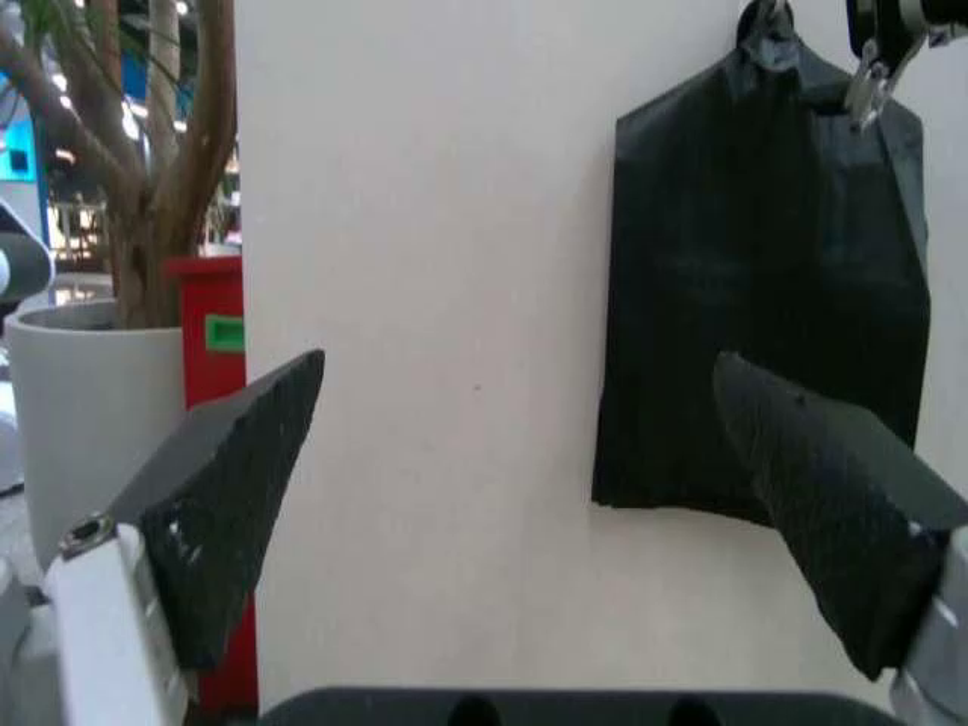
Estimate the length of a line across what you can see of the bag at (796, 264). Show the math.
Actual size ≈ 29.5 cm
Opposite edges: (611, 253), (924, 273)
Size in the image = √((924 − 611)² + (273 − 253)²) = 314 px
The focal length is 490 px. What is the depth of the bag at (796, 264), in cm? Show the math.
Distance = focal length × actual size / size in the image = 490 × 29.5 / 314 = 46.0 cm
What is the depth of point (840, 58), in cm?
51.3
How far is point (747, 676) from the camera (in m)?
0.615
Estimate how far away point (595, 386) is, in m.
0.568
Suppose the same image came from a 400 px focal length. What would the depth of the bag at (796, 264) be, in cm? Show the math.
Distance = focal length × actual size / size in the image = 400 × 29.5 / 314 = 37.6 cm
